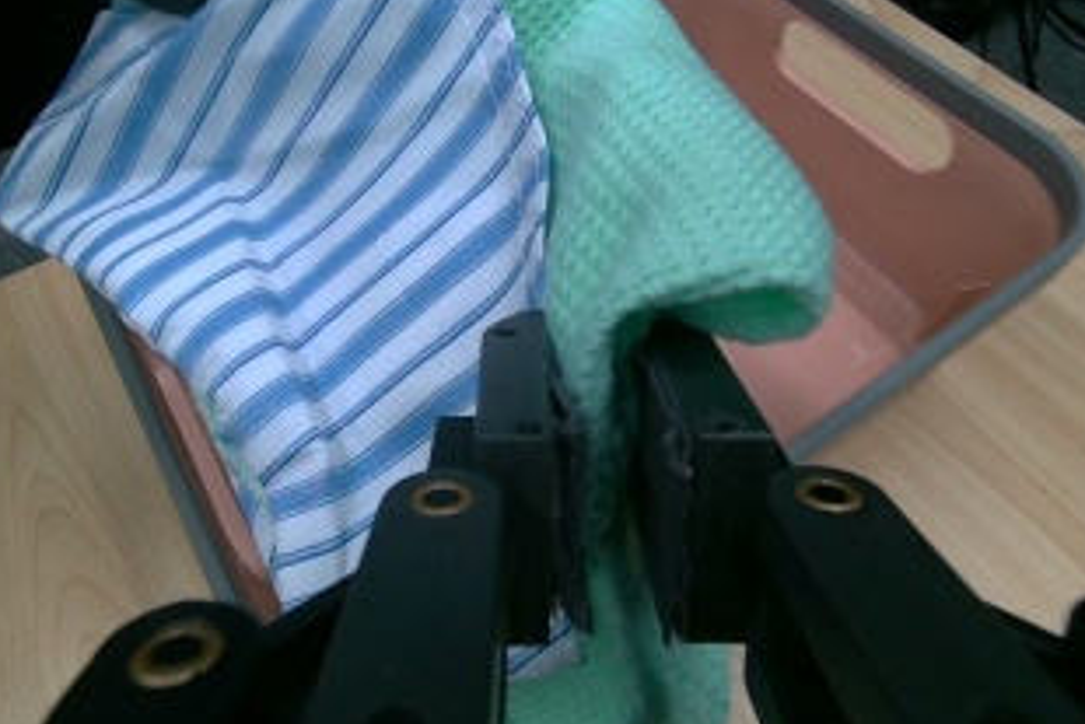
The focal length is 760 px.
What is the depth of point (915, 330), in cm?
29.6
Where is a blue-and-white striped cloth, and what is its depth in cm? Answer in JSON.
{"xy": [278, 173], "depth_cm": 12.5}
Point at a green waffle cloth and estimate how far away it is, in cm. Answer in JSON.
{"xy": [691, 236], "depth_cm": 8.3}
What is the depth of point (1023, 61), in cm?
142.1
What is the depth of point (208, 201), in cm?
12.5
